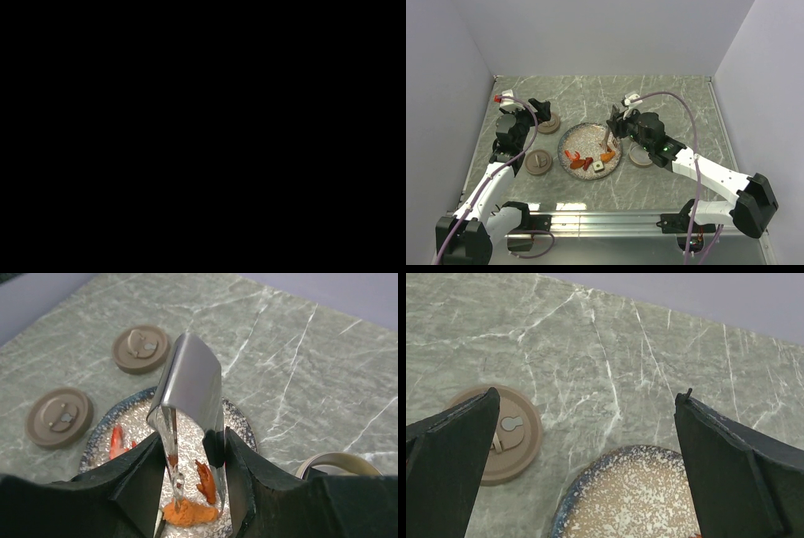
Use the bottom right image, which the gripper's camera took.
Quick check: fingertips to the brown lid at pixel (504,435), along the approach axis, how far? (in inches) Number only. 3.0
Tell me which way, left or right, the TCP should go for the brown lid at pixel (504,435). left
